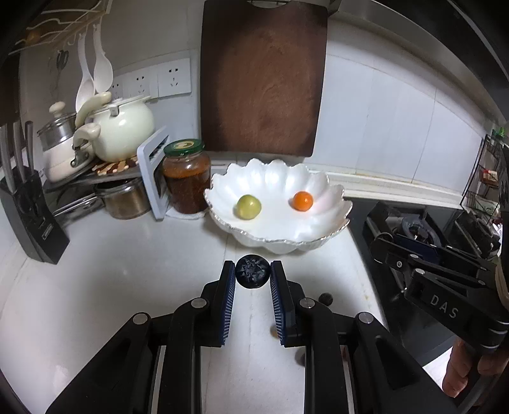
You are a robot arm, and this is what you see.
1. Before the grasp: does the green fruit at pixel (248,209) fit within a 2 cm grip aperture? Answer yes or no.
no
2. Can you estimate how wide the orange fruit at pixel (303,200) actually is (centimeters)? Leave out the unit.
4.4
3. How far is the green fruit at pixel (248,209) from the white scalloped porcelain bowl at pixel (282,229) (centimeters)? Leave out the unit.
7.5
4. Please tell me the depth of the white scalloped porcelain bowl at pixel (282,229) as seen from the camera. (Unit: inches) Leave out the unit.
14.6
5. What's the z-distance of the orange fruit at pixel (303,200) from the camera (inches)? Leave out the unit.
15.7
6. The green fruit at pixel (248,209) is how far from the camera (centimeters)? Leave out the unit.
36.3
